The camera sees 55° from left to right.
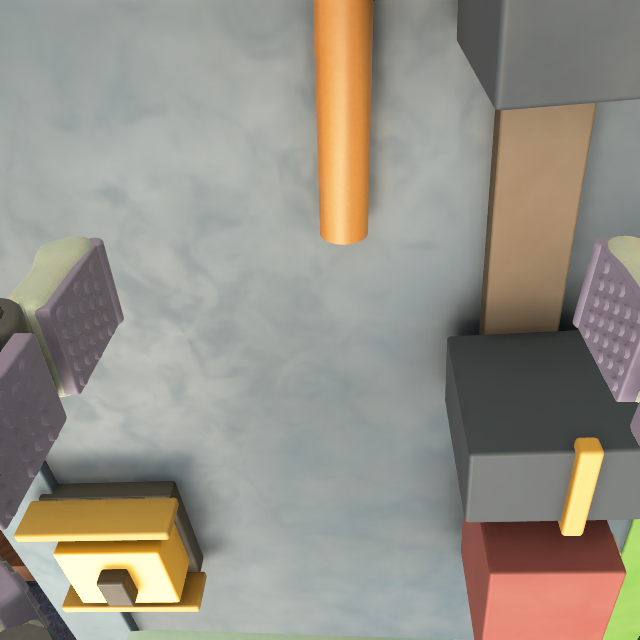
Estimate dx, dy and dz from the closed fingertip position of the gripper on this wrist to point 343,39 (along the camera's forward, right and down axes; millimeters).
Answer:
(99, 4, -100)

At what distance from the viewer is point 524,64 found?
6.67 inches

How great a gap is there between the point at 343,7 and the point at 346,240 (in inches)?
3.97

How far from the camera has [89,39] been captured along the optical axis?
266 mm

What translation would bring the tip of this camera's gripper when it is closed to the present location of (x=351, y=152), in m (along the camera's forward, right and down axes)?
(0.127, 0.008, -0.063)

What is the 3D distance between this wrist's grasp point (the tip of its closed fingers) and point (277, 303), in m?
0.21

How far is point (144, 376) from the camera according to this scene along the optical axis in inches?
15.16

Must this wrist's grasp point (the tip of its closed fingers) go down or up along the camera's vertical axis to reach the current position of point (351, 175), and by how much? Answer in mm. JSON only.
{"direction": "up", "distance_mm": 55}

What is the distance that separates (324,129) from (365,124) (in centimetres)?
1.8

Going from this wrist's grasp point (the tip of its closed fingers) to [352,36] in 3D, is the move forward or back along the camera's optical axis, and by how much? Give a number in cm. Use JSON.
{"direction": "forward", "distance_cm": 9.9}

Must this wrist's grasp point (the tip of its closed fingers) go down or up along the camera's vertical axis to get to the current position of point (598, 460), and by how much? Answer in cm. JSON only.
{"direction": "down", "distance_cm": 6.9}

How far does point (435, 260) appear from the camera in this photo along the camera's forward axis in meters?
0.32

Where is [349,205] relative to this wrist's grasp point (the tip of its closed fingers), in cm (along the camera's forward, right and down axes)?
(14.2, 0.8, -4.3)

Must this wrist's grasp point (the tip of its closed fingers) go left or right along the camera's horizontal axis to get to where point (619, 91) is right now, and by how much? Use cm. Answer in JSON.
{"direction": "right", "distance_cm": 7.9}

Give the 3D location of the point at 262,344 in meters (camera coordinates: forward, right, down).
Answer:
(0.365, -0.034, 0.015)

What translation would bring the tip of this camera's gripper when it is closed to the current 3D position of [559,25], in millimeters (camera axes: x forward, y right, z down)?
(24, 58, -69)

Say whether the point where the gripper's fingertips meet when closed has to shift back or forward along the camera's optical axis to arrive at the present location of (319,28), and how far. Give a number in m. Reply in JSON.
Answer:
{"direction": "forward", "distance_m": 0.101}

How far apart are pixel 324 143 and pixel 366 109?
0.02 metres

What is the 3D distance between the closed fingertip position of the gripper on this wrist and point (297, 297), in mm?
204

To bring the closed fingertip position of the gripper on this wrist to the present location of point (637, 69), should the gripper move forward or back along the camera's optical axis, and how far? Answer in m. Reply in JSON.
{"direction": "forward", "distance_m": 0.029}
